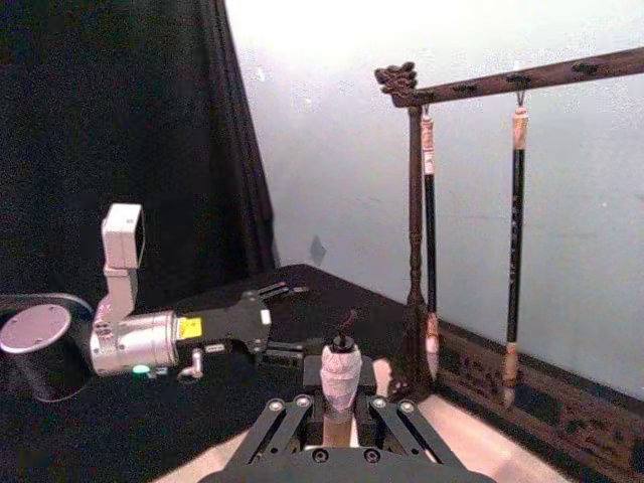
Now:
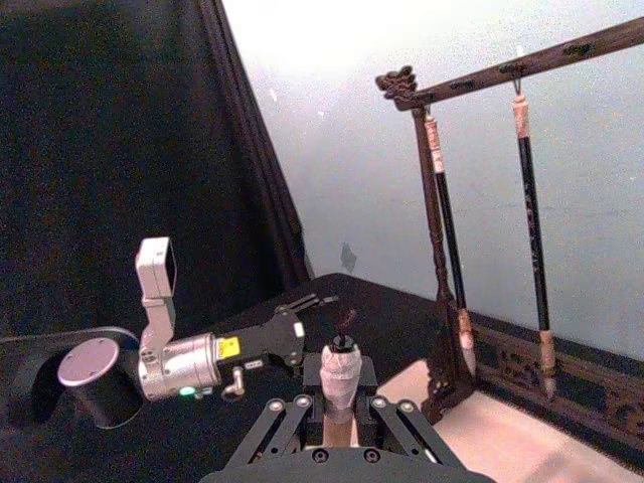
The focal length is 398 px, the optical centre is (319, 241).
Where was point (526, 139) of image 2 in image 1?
[522, 151]
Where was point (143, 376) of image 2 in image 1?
[95, 350]
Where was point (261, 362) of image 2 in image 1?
[222, 347]
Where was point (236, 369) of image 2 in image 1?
[196, 351]
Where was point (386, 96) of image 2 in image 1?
[384, 90]
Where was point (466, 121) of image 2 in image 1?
[455, 128]
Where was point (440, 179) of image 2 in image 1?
[428, 181]
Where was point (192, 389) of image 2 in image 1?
[146, 368]
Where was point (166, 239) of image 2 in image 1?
[138, 207]
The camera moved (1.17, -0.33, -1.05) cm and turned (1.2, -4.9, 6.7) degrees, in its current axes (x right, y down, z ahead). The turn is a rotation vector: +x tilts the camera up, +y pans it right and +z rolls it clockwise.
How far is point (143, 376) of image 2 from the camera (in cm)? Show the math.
In image 1: (95, 350)
Lens distortion: small
Corrected for the turn = (95, 350) rotated by (-1.2, 4.9, -6.7) degrees = (150, 377)
Disparity in x = 150 - 143 = 7 px, too small to triangulate
Depth ~ 39.9 cm
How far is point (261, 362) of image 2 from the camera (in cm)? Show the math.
In image 1: (222, 347)
Lens distortion: small
Corrected for the turn = (222, 347) rotated by (-1.2, 4.9, -6.7) degrees = (270, 363)
Disparity in x = 270 - 261 = 9 px, too small to triangulate
Depth ~ 42.1 cm
